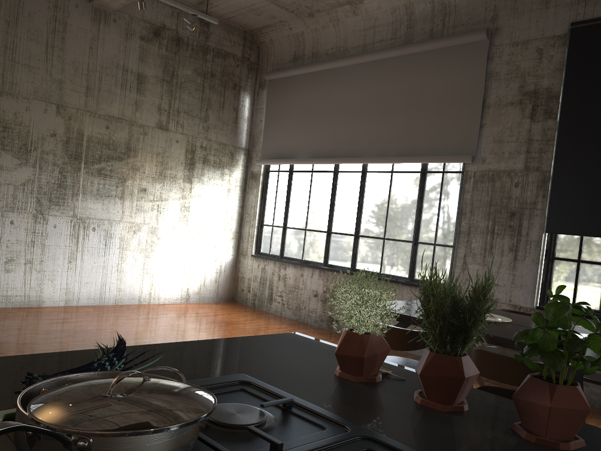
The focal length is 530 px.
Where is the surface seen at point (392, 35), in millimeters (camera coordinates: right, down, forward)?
(1428, -2937, 8294)

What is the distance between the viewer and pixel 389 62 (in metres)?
8.24

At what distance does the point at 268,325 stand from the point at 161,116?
400 centimetres

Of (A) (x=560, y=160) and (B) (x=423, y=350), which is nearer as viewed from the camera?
(A) (x=560, y=160)

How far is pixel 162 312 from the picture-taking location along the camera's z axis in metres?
8.56

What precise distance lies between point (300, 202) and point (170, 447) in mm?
8894

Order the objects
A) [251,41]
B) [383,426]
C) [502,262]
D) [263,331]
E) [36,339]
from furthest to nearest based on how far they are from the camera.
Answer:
[251,41] → [263,331] → [502,262] → [36,339] → [383,426]

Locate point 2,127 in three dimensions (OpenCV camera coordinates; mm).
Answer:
(-4177, -1364, 7458)

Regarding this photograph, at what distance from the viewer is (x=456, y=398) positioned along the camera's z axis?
45.9 inches

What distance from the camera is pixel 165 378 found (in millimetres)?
917

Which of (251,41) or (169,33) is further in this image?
(251,41)

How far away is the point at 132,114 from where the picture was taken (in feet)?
28.8

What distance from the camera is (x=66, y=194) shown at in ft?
26.7

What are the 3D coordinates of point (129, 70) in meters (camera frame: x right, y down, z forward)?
(-2.78, -2.52, 8.70)

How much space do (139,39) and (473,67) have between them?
529 cm

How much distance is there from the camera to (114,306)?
862 cm

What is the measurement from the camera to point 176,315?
8441 mm

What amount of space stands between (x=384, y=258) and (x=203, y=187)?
3.72 m

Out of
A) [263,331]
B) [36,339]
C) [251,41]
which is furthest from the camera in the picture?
[251,41]

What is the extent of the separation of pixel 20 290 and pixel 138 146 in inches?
115

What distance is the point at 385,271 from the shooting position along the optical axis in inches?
321

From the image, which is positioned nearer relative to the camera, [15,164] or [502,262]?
[502,262]

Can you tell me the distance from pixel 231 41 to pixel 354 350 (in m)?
9.62
